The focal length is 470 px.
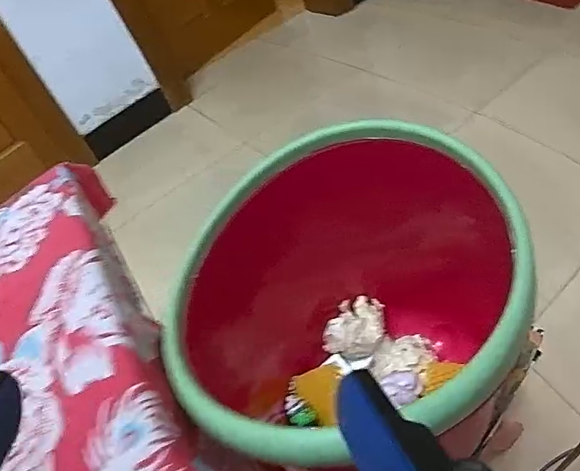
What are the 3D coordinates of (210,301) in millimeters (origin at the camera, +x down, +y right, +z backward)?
(50, -60, -352)

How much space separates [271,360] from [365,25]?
5.644 feet

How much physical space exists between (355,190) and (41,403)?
11.15 inches

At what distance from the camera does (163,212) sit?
1323 mm

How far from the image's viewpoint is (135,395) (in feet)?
0.751

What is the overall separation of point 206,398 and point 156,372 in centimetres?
4.0

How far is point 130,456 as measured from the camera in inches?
7.97

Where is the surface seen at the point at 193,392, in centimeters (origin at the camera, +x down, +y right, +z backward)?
(8.8, -5.1, -24.7)

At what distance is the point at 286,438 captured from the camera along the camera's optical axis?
207 mm

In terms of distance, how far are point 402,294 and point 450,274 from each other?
6.6 cm

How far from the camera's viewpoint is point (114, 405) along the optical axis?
227 millimetres

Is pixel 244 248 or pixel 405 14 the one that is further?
pixel 405 14

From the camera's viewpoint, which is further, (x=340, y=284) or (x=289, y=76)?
(x=289, y=76)

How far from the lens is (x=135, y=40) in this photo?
5.060 feet

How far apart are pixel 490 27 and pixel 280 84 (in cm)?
83.5

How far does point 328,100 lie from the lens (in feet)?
4.833

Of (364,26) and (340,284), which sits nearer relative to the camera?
(340,284)

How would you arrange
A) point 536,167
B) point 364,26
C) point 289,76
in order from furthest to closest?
point 364,26 > point 289,76 > point 536,167

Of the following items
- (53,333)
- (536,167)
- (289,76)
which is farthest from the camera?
(289,76)

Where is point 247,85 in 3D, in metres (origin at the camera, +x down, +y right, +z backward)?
(-0.571, -0.144, -1.725)

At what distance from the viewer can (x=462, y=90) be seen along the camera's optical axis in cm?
129.6

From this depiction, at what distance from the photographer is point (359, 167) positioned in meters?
0.370

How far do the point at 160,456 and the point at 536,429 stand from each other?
2.151 ft
